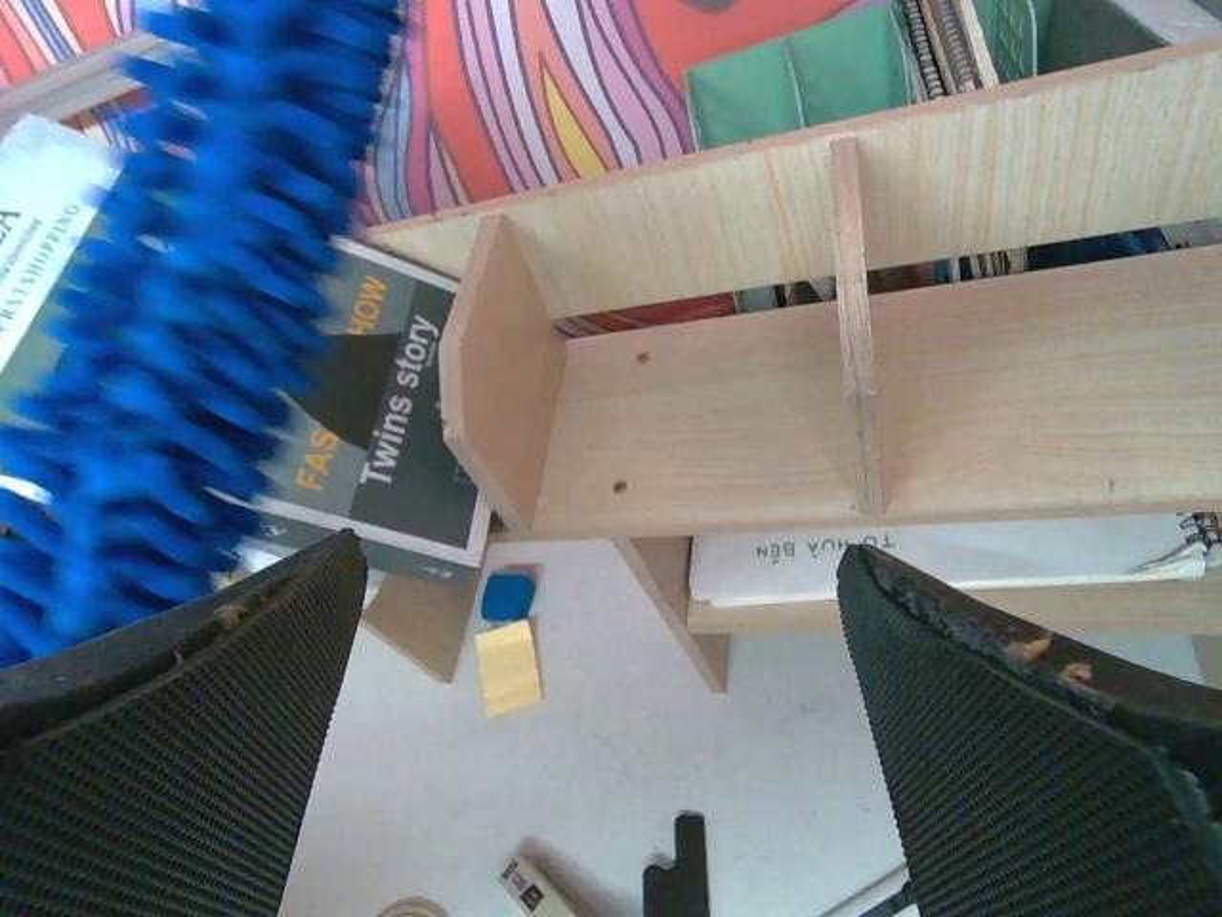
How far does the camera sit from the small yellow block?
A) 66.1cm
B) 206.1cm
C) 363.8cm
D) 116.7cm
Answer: A) 66.1cm
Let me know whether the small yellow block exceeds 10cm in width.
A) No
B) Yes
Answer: A) No
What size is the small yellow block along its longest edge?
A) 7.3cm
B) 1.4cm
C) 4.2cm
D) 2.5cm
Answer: A) 7.3cm
